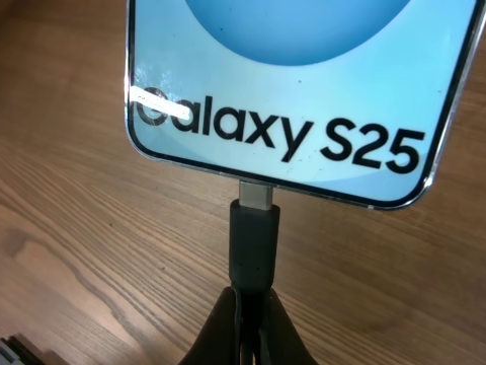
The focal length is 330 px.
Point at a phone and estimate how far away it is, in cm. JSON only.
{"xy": [292, 94], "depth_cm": 6.5}
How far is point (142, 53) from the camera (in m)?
0.07
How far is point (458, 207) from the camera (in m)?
0.33
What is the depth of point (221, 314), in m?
0.07
